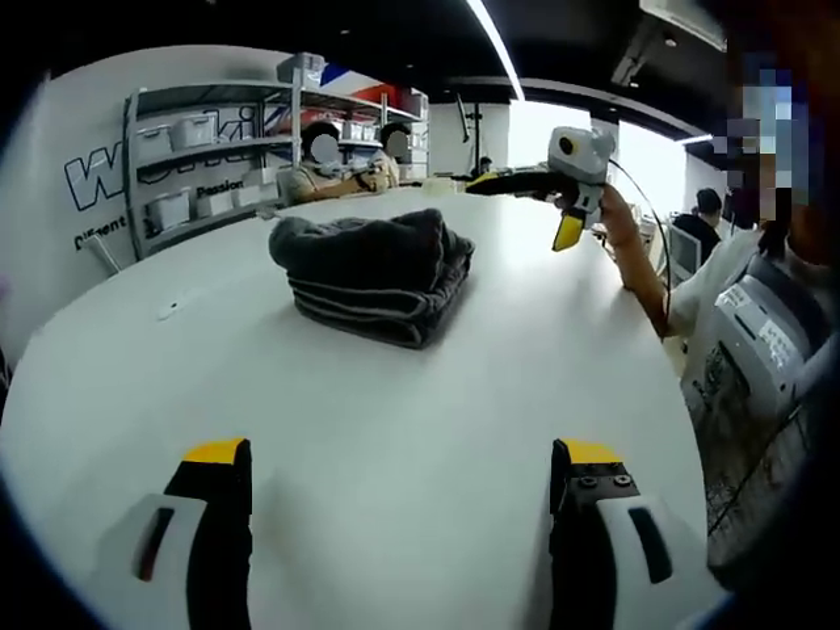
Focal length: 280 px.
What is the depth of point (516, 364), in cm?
21.1
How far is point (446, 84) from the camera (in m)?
3.814
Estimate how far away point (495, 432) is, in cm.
15.5
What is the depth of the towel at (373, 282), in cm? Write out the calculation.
Real size ~ 10.1 cm
Endpoints: (370, 220), (377, 339)
Size in the image = sqrt((377 - 370)**2 + (339 - 220)**2) = 119 px
Depth = focal length * real size / size in the image = 280 * 10.1 / 119 = 23.8 cm
